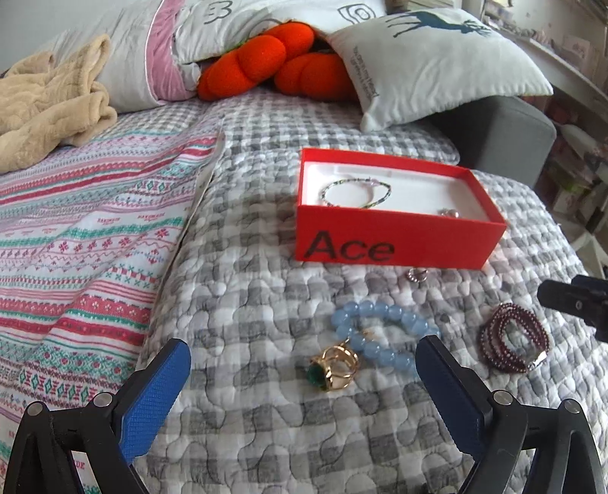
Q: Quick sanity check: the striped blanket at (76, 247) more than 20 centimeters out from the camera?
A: yes
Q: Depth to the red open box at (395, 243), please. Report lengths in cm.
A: The camera is 21.2 centimeters from the red open box at (395, 243).
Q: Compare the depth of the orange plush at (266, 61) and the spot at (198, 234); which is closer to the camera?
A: Going with the spot at (198, 234).
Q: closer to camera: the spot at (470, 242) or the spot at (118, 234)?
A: That's the spot at (470, 242).
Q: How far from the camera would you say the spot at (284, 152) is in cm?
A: About 37.5 centimeters from the camera.
